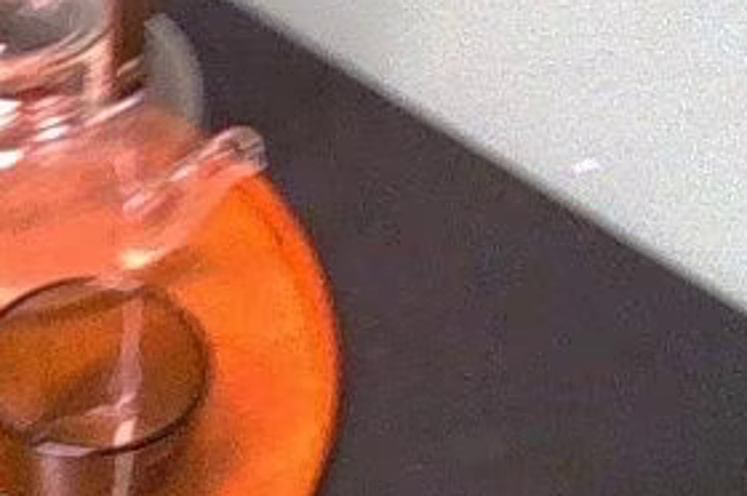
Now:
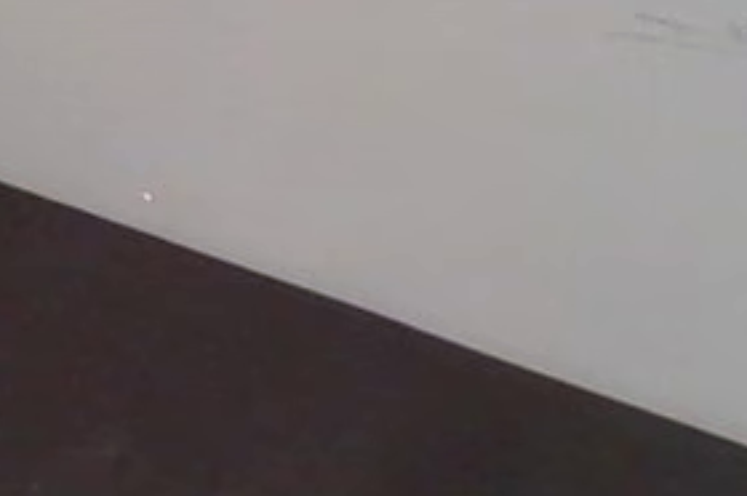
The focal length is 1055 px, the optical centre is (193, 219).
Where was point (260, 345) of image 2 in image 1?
[687, 368]
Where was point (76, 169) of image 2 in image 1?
[515, 121]
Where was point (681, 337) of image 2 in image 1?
out of view
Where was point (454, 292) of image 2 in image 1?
out of view
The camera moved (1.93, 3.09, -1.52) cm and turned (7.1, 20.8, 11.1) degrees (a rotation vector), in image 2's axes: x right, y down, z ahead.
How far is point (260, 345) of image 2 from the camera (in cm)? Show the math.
Match in image 1: (687, 368)
Lens distortion: small
Corrected for the turn = (687, 368) rotated by (-7.1, -20.8, -11.1) degrees = (308, 428)
Shift in y = 428 − 345 = 83 px
Pixels from centre = 428 − 219 = 209 px
Depth = (focal length × move down − pixels from centre × move ahead) / shift = (1055 × 3.09 − 209 × (-1.52)) / 83 = (3259.95 − (-317.68)) / 83 = 3577.63 / 83 = 43.1 cm
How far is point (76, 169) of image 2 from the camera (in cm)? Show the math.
Match in image 1: (515, 121)
Lens distortion: small
Corrected for the turn = (515, 121) rotated by (-7.1, -20.8, -11.1) degrees = (112, 233)
Shift in y = 233 − 169 = 64 px
Pixels from centre = 233 − 219 = 14 px
Depth = (focal length × move down − pixels from centre × move ahead) / shift = (1055 × 3.09 − 14 × (-1.52)) / 64 = (3259.95 − (-21.28)) / 64 = 3281.23 / 64 = 51.3 cm
